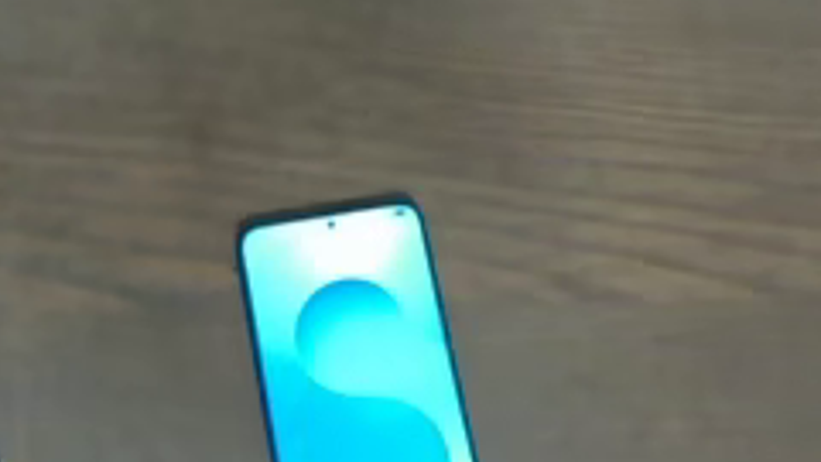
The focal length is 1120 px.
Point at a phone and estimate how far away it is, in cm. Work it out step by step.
Location: (371, 436)
Edge pixels: (270, 436), (458, 398)
Size in the image = √((458 − 270)² + (436 − 398)²) = 192 px
Physical size ≈ 7.3 cm
Distance = focal length × physical size ÷ size in the image = 1120 × 7.3 ÷ 192 = 42.6 cm
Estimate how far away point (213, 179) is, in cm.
45.1
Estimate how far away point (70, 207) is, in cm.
42.9
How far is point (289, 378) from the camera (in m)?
0.423
